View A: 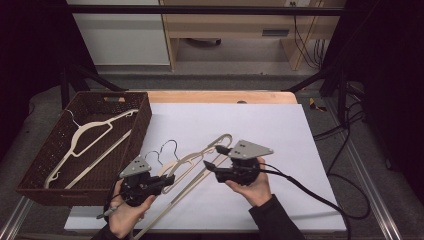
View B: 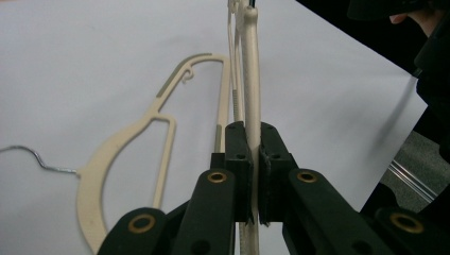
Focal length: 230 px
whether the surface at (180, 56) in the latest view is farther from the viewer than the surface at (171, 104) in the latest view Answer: Yep
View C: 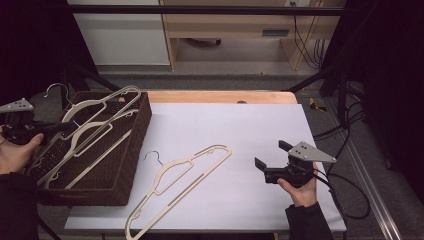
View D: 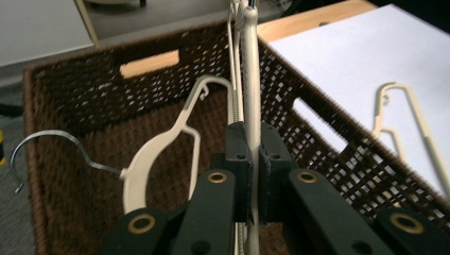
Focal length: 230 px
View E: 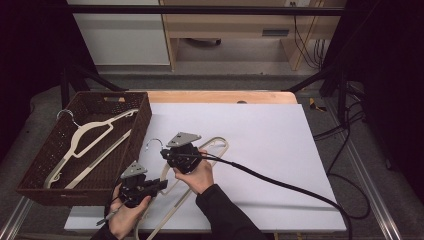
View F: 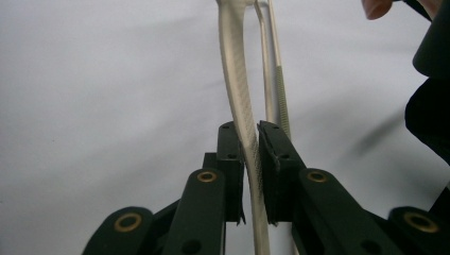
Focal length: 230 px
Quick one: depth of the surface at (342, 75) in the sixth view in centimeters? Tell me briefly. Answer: Approximately 26.1 centimetres.
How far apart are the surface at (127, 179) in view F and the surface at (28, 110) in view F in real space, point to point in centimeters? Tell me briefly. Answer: roughly 8.2 centimetres
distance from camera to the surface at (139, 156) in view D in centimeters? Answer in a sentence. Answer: Its depth is about 22.3 centimetres.
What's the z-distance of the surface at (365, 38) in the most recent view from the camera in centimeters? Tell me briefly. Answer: 31.8 centimetres or so.
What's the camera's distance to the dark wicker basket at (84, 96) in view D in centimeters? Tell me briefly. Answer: Maybe 27.9 centimetres.
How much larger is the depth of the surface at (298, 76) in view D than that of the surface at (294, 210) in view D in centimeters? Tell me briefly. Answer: Approximately 18.6 centimetres.
